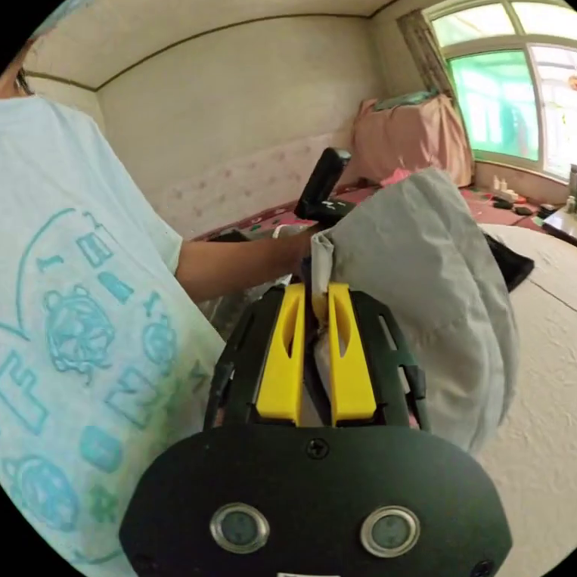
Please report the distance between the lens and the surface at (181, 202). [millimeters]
Approx. 2049 mm

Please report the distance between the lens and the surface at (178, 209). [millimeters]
Approx. 2080 mm

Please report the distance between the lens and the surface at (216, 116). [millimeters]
Approx. 1653 mm

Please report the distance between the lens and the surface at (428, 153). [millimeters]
Approx. 1252 mm

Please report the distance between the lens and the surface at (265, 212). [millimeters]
Approx. 2209 mm

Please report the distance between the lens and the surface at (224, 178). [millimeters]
Approx. 2021 mm

